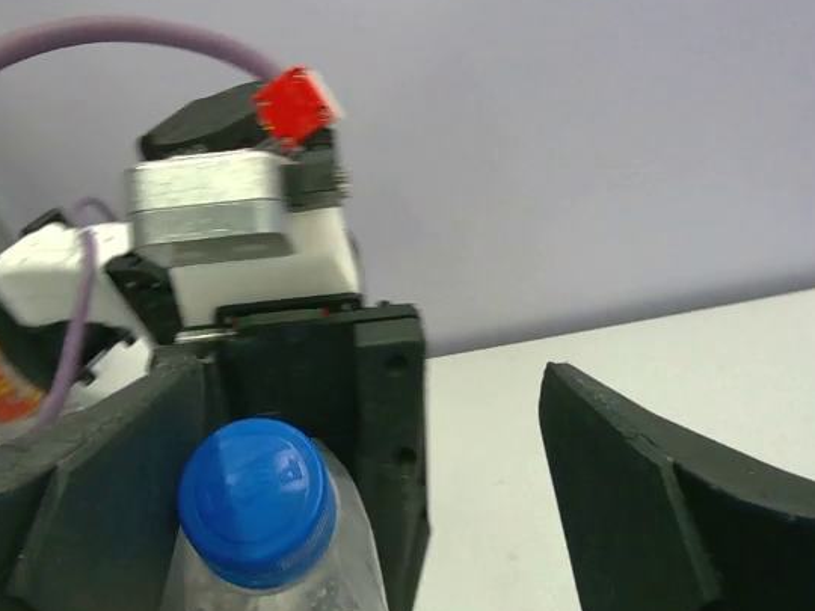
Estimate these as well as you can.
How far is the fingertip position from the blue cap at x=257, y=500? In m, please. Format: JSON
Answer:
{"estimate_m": 0.040}
